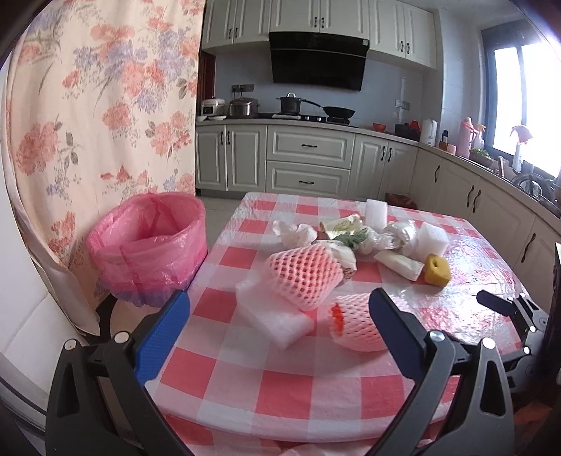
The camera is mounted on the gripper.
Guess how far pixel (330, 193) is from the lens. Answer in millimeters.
around 1875 mm
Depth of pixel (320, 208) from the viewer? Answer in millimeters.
around 574 mm
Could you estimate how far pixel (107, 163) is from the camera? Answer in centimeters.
around 38.3 cm
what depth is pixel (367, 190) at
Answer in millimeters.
around 1788 mm
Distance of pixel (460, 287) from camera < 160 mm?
no
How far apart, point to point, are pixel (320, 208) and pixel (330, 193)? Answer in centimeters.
around 137.3 cm
